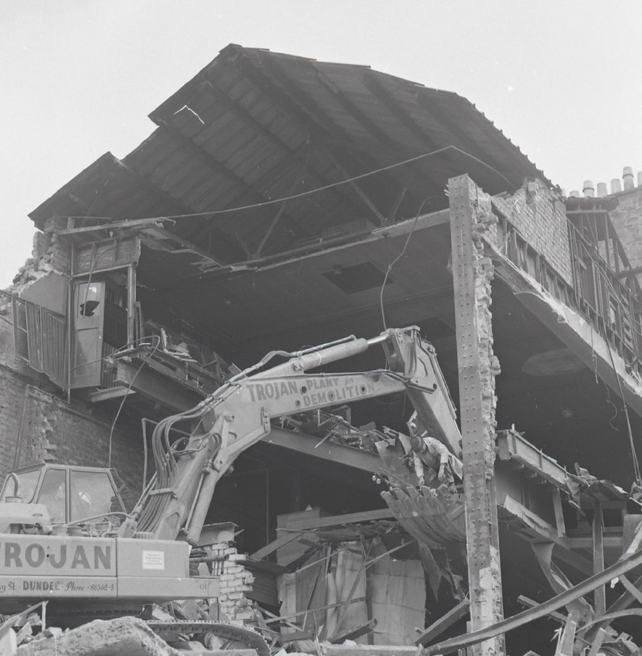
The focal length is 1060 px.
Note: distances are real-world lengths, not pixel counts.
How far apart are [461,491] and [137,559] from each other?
7906 millimetres

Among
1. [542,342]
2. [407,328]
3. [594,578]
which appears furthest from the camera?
[542,342]

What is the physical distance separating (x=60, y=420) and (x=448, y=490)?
7911mm

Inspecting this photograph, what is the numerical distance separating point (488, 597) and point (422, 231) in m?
7.33

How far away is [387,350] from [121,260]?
642 cm

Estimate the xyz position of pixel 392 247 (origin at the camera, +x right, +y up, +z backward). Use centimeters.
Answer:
(138, 155, -2051)

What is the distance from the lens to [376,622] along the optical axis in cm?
1919

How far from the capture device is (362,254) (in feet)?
68.2

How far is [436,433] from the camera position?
17749 millimetres

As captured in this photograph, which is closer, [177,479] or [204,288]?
[177,479]

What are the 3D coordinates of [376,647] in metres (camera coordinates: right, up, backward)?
(0.55, -3.18, -10.52)

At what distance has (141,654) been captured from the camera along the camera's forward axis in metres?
9.50

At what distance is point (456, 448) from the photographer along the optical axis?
58.2 ft

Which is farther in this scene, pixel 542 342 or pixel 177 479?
pixel 542 342

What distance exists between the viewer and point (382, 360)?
23.8 m

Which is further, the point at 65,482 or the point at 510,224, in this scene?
the point at 510,224

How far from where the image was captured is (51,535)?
1107 centimetres

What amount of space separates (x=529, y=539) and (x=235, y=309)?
27.1 ft

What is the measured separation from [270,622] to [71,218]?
9091mm

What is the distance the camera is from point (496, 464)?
17894 millimetres

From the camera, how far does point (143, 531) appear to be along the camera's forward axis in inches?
507

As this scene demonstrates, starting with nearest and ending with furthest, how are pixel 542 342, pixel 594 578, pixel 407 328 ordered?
pixel 594 578 < pixel 407 328 < pixel 542 342

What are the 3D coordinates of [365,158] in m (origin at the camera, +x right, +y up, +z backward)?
(0.98, 3.69, -23.26)
